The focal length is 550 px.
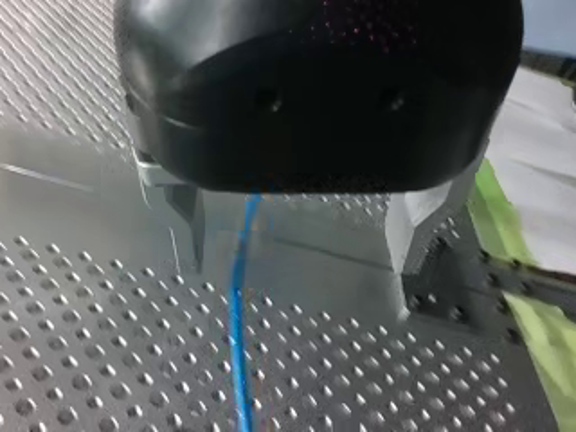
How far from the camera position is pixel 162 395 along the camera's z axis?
0.279 meters

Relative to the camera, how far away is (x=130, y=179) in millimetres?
418

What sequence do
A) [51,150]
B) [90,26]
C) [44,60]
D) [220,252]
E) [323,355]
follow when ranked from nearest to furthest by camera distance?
[323,355] < [220,252] < [51,150] < [44,60] < [90,26]

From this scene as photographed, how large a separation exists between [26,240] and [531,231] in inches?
17.48

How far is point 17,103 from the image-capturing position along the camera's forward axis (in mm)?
456

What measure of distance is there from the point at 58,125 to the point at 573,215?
515 millimetres

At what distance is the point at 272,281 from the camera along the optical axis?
1.222 ft

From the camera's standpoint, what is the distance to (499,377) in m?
0.365

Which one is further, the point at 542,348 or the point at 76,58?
the point at 76,58

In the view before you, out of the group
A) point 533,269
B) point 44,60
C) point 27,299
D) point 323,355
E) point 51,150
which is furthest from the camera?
point 44,60

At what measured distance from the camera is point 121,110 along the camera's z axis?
19.49 inches

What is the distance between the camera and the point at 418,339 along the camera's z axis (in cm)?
37.0

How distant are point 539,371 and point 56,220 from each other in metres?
0.341

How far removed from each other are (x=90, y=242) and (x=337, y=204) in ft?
0.697

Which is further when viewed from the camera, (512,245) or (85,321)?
(512,245)

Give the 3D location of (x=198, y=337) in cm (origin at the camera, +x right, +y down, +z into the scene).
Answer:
(-5.2, 7.1, 31.6)

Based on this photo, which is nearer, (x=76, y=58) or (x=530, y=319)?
(x=530, y=319)

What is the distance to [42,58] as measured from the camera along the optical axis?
0.531 metres

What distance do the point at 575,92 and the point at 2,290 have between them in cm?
97.4

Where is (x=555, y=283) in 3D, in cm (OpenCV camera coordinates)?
(22.6, 5.7, 47.6)

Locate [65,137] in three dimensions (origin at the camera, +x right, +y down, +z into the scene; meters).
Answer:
(-0.179, -0.063, 0.436)

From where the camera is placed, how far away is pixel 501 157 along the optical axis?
0.657 metres

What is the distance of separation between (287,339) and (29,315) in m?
0.149
